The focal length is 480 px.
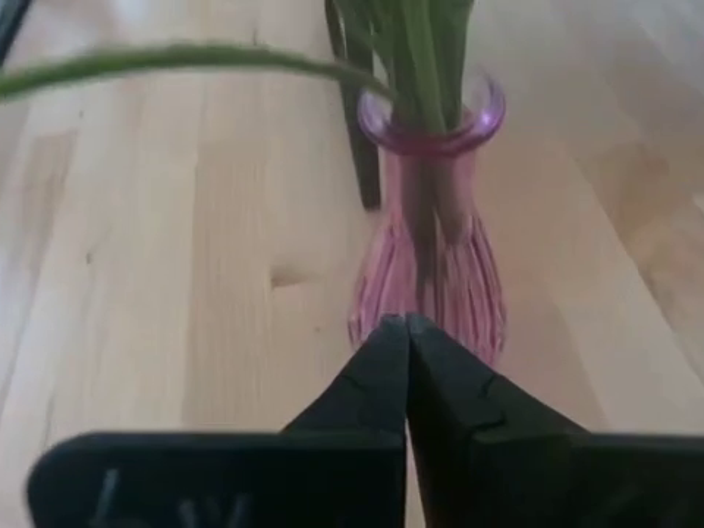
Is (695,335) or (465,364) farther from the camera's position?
(695,335)

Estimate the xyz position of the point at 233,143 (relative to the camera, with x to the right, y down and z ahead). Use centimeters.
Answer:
(-8.0, -8.2, 32.1)

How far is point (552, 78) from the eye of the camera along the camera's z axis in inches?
12.81

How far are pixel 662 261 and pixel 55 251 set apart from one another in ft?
1.12

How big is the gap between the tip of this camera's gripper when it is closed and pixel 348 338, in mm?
127

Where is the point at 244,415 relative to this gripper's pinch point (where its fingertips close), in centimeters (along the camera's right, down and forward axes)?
(-6.1, 5.2, 10.9)

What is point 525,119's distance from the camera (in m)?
0.30

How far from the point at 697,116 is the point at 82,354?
384 millimetres

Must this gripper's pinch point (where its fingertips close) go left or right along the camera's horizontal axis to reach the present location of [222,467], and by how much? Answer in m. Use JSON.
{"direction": "left", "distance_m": 0.020}

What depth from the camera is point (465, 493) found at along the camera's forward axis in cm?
6.3

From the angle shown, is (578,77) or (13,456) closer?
(13,456)

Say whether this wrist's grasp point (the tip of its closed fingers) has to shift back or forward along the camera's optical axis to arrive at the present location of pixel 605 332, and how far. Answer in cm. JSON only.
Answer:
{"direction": "forward", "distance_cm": 11.3}

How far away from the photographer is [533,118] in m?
0.30

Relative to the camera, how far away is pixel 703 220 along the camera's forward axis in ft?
0.82

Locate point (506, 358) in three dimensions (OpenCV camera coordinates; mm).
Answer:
(72, 44, 220)

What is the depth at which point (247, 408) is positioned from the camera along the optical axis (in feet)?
0.72

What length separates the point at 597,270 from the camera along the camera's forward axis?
241mm

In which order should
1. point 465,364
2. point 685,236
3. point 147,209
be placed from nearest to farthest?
point 465,364
point 685,236
point 147,209

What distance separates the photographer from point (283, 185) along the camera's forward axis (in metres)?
0.29

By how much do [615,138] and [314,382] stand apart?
0.23 m

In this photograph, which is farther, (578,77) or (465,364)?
(578,77)

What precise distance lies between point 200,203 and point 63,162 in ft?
0.39

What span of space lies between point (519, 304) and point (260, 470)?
221 mm

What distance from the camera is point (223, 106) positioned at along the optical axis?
1.131 ft

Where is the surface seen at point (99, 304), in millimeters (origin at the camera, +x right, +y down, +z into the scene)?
(-139, 22, 260)

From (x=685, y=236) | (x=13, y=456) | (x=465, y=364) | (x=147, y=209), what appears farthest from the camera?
(x=147, y=209)

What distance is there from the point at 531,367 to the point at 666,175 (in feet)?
0.49
